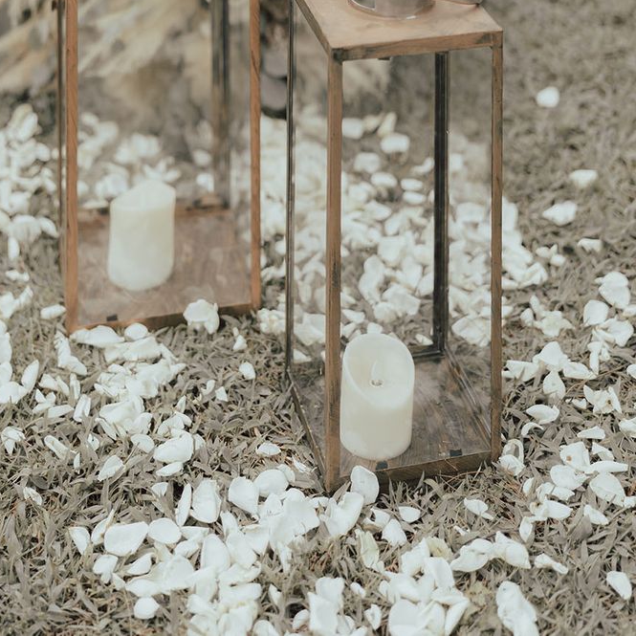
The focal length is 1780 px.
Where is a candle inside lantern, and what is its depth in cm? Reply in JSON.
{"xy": [377, 397], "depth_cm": 180.2}
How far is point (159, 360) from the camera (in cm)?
201.0
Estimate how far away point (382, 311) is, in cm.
194.0
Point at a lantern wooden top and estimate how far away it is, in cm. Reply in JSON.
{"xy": [387, 32], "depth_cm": 165.4}
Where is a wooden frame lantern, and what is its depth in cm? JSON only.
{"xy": [385, 288], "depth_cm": 195.2}
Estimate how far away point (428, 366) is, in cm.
193.7
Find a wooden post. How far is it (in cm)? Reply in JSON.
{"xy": [332, 274], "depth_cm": 173.1}
